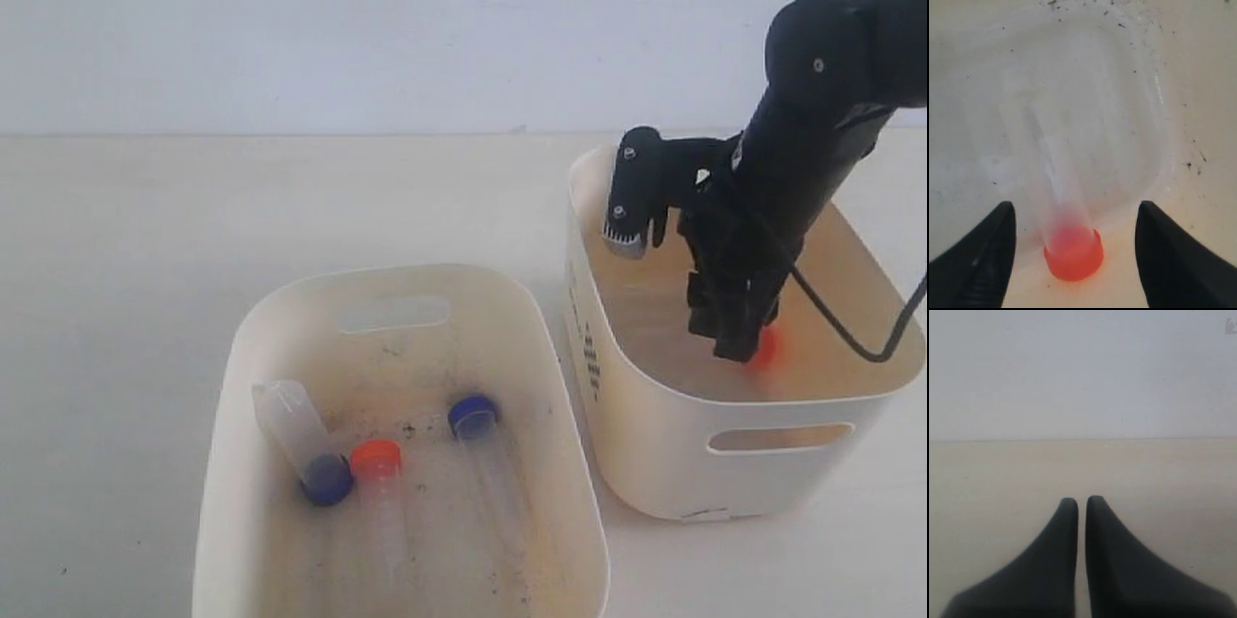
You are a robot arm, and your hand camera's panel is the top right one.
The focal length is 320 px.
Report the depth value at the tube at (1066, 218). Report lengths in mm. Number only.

196

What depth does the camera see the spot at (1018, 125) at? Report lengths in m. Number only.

0.173

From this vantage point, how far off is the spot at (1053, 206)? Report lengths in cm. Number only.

19.1

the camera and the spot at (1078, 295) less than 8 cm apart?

no

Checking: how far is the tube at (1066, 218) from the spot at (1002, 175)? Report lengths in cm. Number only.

4.9

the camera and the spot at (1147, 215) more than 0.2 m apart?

no

